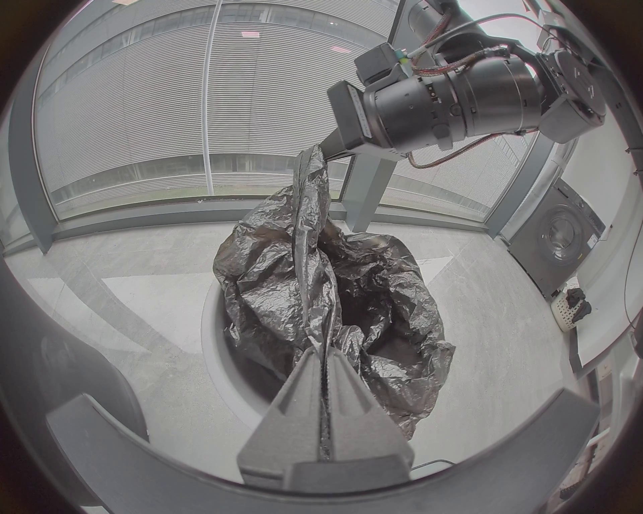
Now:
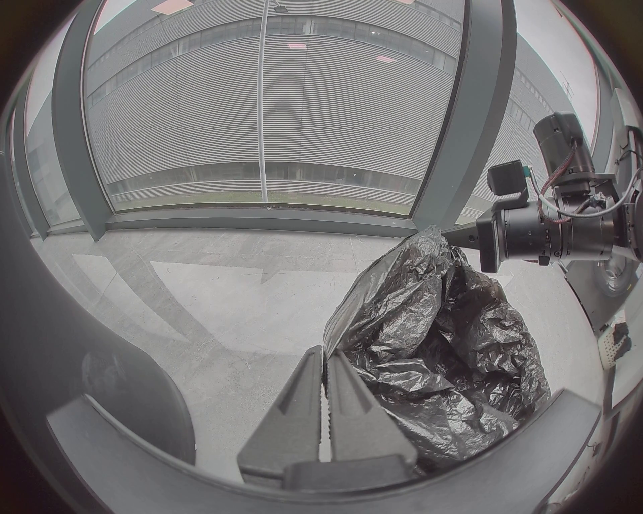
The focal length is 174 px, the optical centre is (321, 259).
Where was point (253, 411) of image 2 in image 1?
[189, 391]
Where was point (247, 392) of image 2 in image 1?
[183, 374]
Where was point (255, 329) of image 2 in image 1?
[186, 316]
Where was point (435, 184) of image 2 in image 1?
[359, 167]
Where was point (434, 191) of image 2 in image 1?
[359, 174]
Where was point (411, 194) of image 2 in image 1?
[339, 179]
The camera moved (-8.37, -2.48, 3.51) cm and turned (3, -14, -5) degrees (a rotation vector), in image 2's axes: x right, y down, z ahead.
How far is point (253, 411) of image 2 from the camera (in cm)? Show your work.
In image 1: (189, 391)
Lens distortion: too large to triangulate
Estimated depth: about 22.4 cm
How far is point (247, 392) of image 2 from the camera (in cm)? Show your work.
In image 1: (183, 374)
Lens distortion: too large to triangulate
Estimated depth: about 24.4 cm
